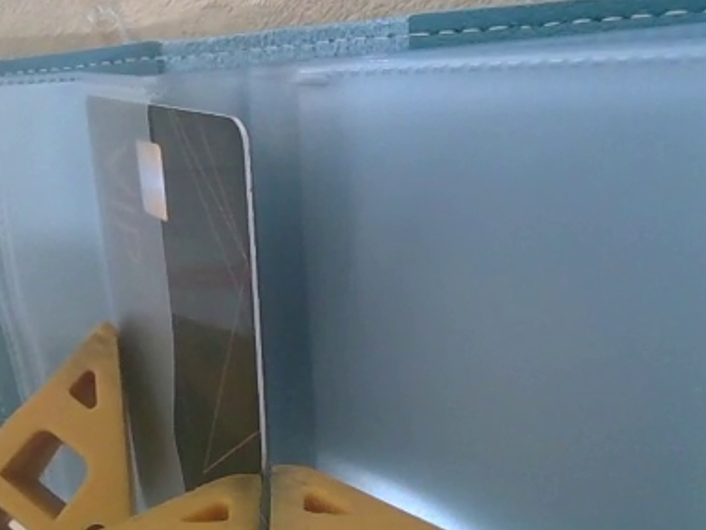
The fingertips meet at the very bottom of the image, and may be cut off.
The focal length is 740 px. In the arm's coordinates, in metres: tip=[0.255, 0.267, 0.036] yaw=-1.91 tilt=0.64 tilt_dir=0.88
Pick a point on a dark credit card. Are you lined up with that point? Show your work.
Dark credit card: at (204, 284)
Spot straight below the gripper: (346, 442)
Offset right in the image ~ -0.012 m
Offset up in the image ~ 0.026 m
Image right, in the arm's axes = (cos(yaw), sin(yaw)) = (cos(-1.91), sin(-1.91)) = (-0.333, -0.943)
Image up, in the arm's axes = (-sin(yaw), cos(yaw)) = (0.943, -0.333)
Move = offset right * image right + offset up * image up = -0.012 * (-0.333, -0.943) + 0.026 * (0.943, -0.333) = (0.029, 0.003) m
New position = tip + move = (0.255, 0.267) + (0.029, 0.003) = (0.284, 0.270) m
Distance to move = sqrt(0.029**2 + 0.003**2) = 0.029 m
Lined up (within 0.02 m)? 0.029 >= 0.02, so no
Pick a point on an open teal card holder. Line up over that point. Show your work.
Open teal card holder: at (531, 321)
Spot straight below the gripper: (346, 442)
Offset right in the image ~ 0.026 m
Offset up in the image ~ 0.025 m
Image right, in the arm's axes = (cos(yaw), sin(yaw)) = (cos(-1.91), sin(-1.91)) = (-0.333, -0.943)
Image up, in the arm's axes = (-sin(yaw), cos(yaw)) = (0.943, -0.333)
Move = offset right * image right + offset up * image up = 0.026 * (-0.333, -0.943) + 0.025 * (0.943, -0.333) = (0.015, -0.033) m
New position = tip + move = (0.255, 0.267) + (0.015, -0.033) = (0.270, 0.234) m
Distance to move = sqrt(0.015**2 + (-0.033)**2) = 0.036 m
Already lined up (within 0.02 m)? 0.036 >= 0.02, so no
